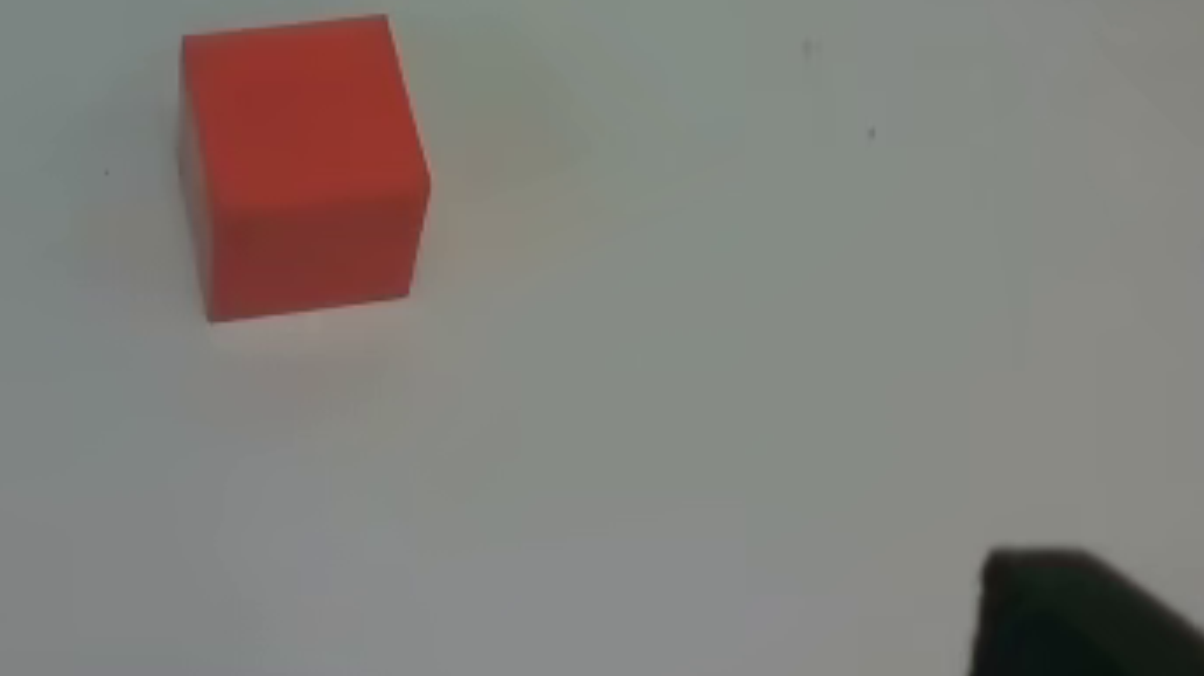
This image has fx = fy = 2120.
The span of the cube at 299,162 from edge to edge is 4.2cm.
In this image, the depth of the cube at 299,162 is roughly 37.6cm.
